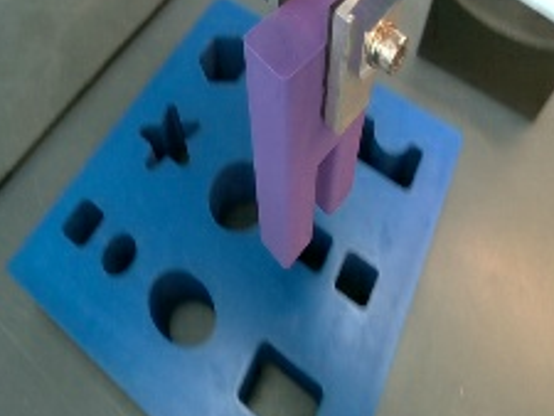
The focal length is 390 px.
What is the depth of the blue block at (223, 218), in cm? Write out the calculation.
Physical span ≈ 22.8 cm
Opposite edges: (113, 133), (396, 351)
Apparent span = sqrt((396 - 113)^2 + (351 - 133)^2) = 357 px
Distance = focal length * physical span / apparent span = 390 * 22.8 / 357 = 24.9 cm
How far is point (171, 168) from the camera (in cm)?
27.7
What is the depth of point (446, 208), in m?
0.321
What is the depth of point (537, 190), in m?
0.328
